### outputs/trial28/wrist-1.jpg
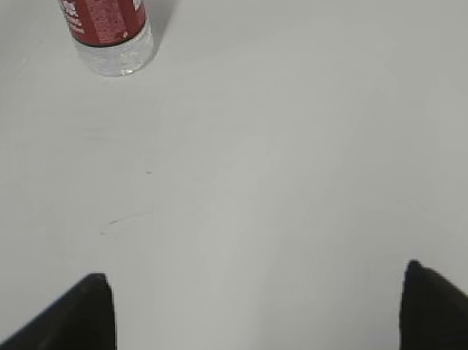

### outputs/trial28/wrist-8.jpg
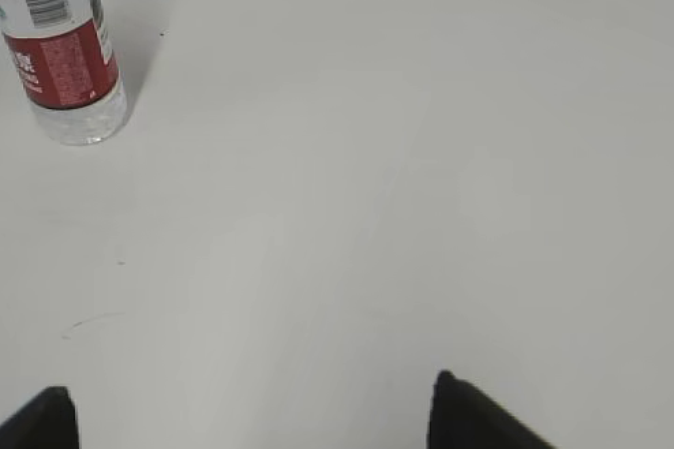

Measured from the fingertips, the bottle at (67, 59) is 337 millimeters away.
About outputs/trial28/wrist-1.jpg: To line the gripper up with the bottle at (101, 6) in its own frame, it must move 31 millimeters up.
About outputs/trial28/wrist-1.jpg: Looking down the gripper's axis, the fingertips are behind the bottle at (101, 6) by 318 millimeters.
